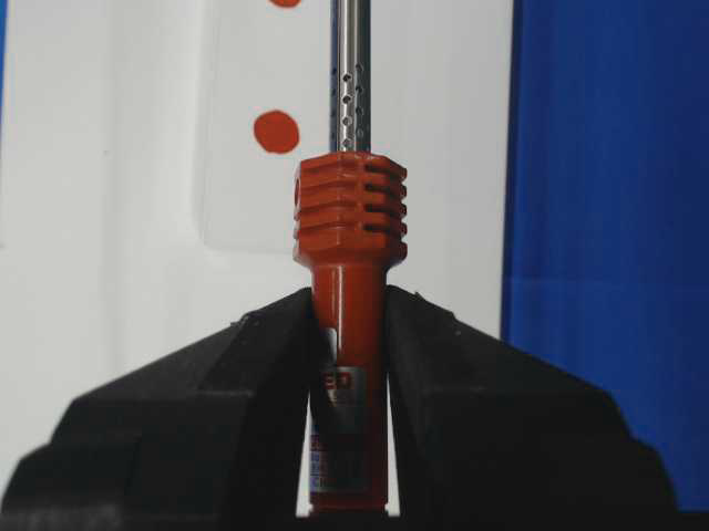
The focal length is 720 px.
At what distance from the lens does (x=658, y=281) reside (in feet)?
1.217

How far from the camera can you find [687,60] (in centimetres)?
37.5

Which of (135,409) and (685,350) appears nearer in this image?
(135,409)

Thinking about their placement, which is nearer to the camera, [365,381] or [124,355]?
[365,381]

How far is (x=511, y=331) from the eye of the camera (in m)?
0.354

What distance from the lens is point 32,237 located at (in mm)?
298

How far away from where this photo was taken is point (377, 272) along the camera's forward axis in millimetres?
149

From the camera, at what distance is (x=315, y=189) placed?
0.149m

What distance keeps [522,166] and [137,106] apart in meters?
0.183

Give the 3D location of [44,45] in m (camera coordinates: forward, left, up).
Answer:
(0.299, 0.127, 0.096)

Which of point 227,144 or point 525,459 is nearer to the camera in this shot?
point 525,459

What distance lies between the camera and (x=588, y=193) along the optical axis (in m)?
0.363

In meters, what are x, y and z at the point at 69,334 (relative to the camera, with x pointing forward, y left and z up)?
(0.301, 0.117, -0.025)

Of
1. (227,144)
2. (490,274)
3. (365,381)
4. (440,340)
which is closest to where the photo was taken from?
(440,340)

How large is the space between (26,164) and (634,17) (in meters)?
0.301

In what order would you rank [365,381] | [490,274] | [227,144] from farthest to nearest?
[490,274] → [227,144] → [365,381]

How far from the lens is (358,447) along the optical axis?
0.140 meters

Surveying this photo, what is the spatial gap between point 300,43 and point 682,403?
26.4 centimetres

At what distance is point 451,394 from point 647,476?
0.022 metres

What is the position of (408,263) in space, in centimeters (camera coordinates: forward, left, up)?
(33.5, -2.7, 0.6)

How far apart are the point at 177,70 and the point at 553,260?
0.654ft

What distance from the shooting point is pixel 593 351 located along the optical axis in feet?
1.191

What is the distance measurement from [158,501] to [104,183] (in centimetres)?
26.0
